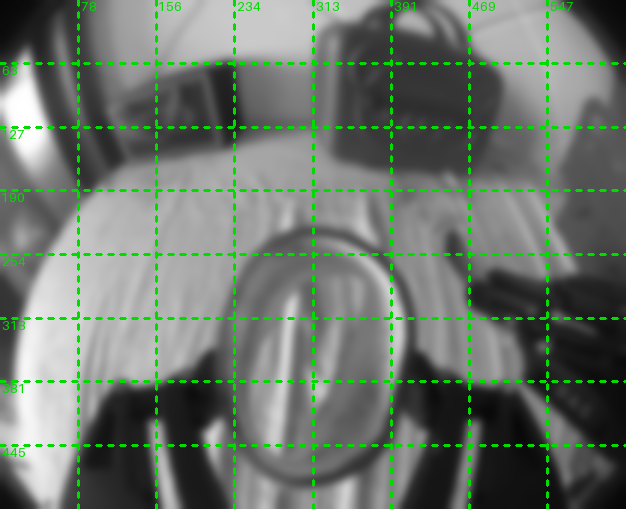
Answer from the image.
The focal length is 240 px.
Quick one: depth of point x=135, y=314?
Approximately 21.8 cm.
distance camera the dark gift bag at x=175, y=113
Approximately 32.4 cm.
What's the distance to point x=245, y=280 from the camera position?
Approximately 9.8 cm.
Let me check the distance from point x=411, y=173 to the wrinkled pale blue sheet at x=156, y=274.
Approximately 40.5 cm.
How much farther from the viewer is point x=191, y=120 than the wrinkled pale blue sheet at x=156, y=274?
Approximately 9.6 cm.
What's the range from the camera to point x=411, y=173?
Approximately 35.4 cm.
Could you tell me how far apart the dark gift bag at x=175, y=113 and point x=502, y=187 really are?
Approximately 65.1 cm.
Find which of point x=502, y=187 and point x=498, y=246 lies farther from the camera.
Point x=502, y=187.
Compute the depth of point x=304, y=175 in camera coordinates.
Approximately 34.7 cm.
